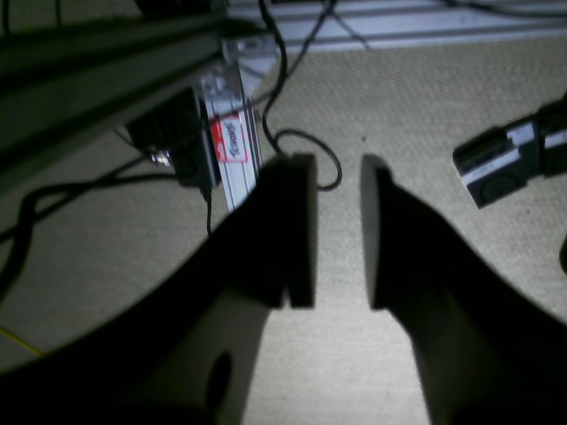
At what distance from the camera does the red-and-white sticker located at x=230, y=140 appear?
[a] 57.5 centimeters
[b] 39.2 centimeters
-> [a] 57.5 centimeters
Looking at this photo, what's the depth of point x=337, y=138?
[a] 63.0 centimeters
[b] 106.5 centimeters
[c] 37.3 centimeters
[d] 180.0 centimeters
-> [a] 63.0 centimeters
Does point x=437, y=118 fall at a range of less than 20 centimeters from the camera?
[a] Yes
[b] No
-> [b] No
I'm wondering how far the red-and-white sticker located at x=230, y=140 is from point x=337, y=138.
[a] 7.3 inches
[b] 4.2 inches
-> [a] 7.3 inches
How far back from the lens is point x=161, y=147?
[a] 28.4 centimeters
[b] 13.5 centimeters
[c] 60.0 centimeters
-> [c] 60.0 centimeters
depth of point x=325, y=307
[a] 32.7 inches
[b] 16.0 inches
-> [a] 32.7 inches
